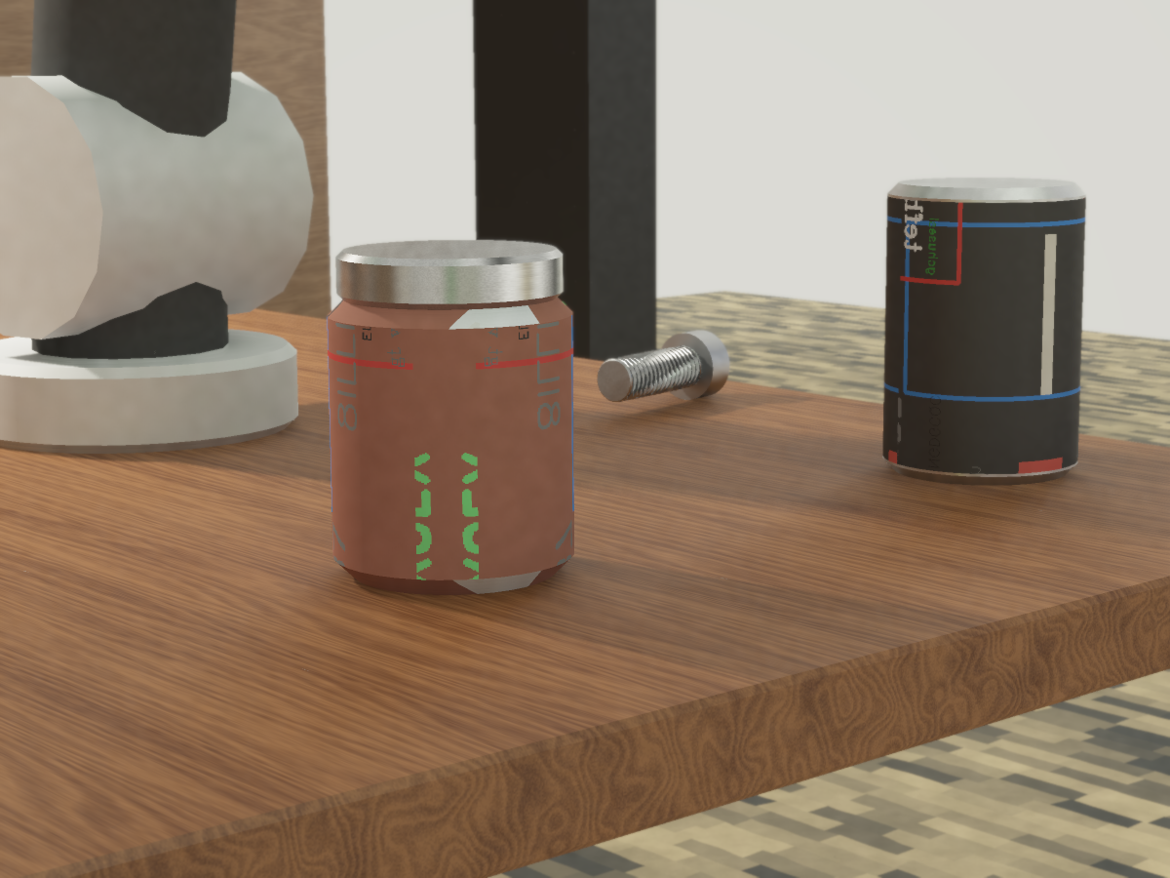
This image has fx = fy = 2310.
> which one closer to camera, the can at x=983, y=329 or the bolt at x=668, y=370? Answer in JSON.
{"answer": "can"}
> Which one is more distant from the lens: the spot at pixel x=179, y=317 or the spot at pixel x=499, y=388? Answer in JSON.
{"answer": "spot at pixel x=179, y=317"}
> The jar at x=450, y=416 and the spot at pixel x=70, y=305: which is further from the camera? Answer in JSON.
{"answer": "spot at pixel x=70, y=305"}
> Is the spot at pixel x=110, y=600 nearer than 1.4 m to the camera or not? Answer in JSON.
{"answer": true}
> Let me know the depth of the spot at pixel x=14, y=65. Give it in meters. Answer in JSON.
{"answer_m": 4.65}
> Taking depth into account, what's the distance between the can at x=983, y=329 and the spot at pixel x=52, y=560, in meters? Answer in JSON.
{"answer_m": 0.34}
